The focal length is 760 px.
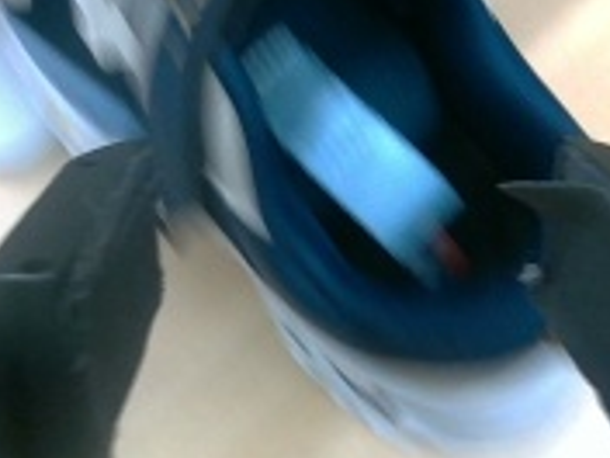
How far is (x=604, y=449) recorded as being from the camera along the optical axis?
21.3cm

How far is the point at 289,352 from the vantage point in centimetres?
22.0

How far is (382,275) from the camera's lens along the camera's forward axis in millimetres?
142

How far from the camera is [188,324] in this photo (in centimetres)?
22.2

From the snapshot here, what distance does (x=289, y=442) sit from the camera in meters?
0.21

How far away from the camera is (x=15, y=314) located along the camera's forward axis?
7.5 cm

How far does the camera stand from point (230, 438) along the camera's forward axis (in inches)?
8.43

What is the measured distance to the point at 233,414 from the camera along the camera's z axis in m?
0.22
